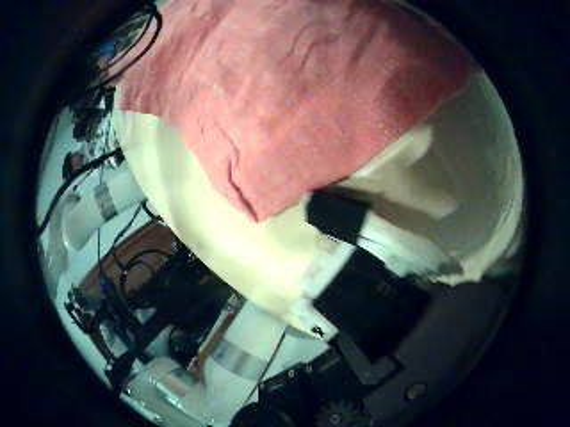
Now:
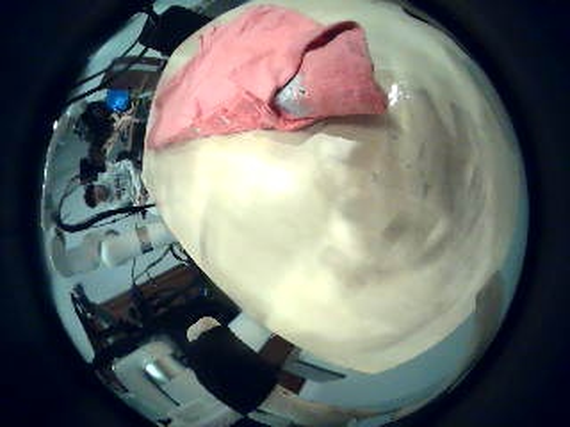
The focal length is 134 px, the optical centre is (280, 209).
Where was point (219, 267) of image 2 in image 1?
[225, 258]
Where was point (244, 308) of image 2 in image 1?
[262, 306]
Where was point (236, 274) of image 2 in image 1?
[263, 277]
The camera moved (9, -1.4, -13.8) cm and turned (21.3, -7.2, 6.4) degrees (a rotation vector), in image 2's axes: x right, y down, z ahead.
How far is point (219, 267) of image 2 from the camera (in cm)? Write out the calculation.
Same point in image 1: (225, 258)
Lens distortion: too large to triangulate
Estimated depth: about 25.2 cm
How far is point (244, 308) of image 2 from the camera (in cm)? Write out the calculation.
Same point in image 1: (262, 306)
Lens distortion: too large to triangulate
Estimated depth: about 25.1 cm
